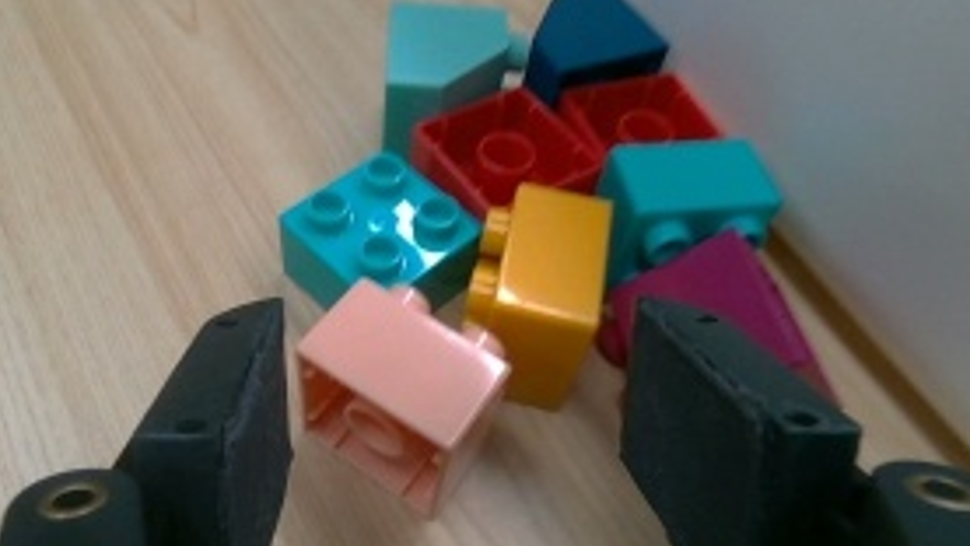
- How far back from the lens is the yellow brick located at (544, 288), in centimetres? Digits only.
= 13.7
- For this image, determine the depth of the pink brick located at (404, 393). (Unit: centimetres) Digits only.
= 12.5
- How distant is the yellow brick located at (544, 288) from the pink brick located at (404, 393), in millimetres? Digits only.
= 33
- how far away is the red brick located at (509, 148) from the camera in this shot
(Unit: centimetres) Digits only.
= 17.5
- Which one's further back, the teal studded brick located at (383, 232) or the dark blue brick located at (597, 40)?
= dark blue brick
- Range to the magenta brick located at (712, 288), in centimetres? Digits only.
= 14.6
